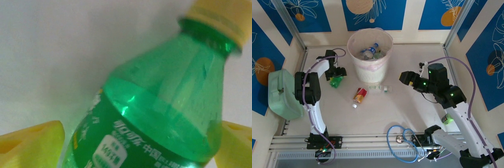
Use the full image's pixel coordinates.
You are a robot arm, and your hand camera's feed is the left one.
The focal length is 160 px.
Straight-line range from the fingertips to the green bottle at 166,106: 3 cm.
